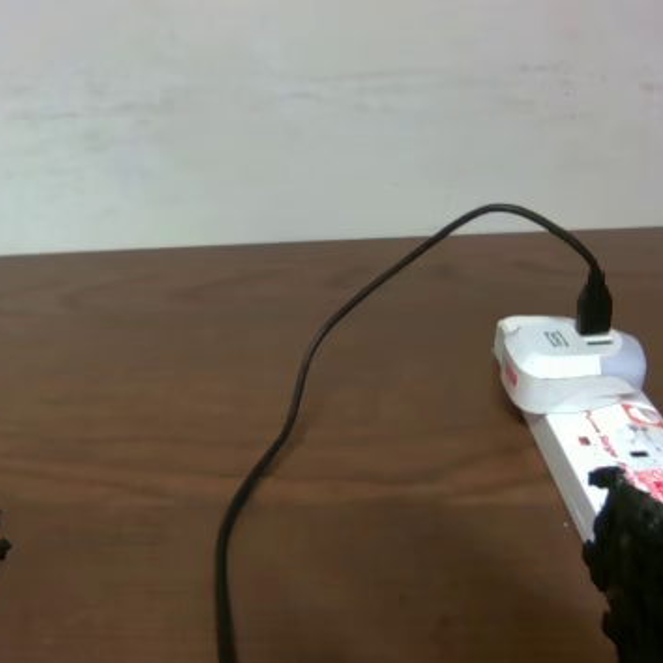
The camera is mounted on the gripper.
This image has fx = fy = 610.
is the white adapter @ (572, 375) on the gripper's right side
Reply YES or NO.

YES

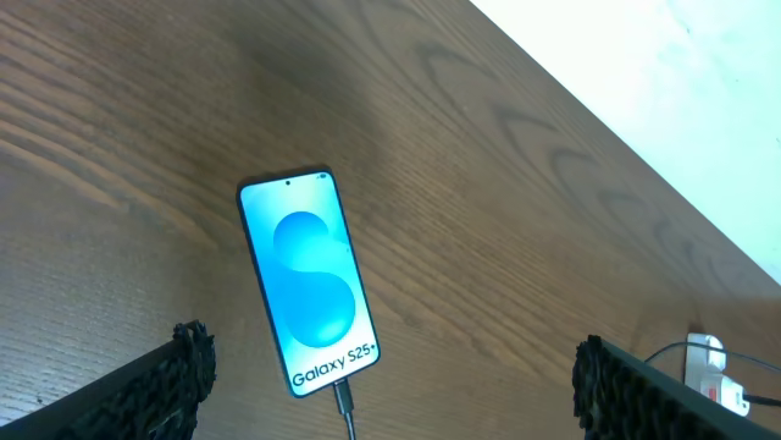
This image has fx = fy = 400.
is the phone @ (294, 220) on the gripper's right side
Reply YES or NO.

NO

